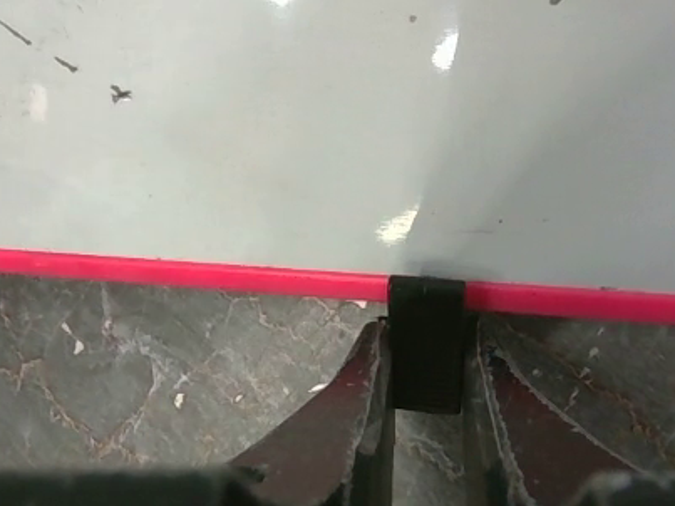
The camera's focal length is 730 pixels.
<question>Is it more than 7 centimetres from the camera to point 171,89?
[A] Yes
[B] No</question>
<answer>[A] Yes</answer>
<question>How far is point 171,89 from point 24,272?
[A] 22.9 centimetres
[B] 11.7 centimetres
[C] 6.0 centimetres</question>
<answer>[C] 6.0 centimetres</answer>
<question>What's the distance to point 24,272 from the camera position?
[A] 7.3 centimetres
[B] 35.3 centimetres
[C] 16.0 centimetres</question>
<answer>[C] 16.0 centimetres</answer>
<question>Could you tell me how far apart point 638,22 and point 314,349 really are?
[A] 9.9 centimetres
[B] 19.0 centimetres
[C] 5.2 centimetres</question>
<answer>[A] 9.9 centimetres</answer>
<question>Taking point 578,486 as the closer one, how much farther is point 510,250?
[A] 9.9 centimetres
[B] 18.7 centimetres
[C] 5.2 centimetres</question>
<answer>[C] 5.2 centimetres</answer>
<question>Point 638,22: less than 20 centimetres from camera?
[A] Yes
[B] No</question>
<answer>[A] Yes</answer>
<question>Where along the depth axis is point 314,349, counting from the camera?
[A] 42.5 centimetres
[B] 68.2 centimetres
[C] 16.5 centimetres
[D] 26.5 centimetres</question>
<answer>[C] 16.5 centimetres</answer>
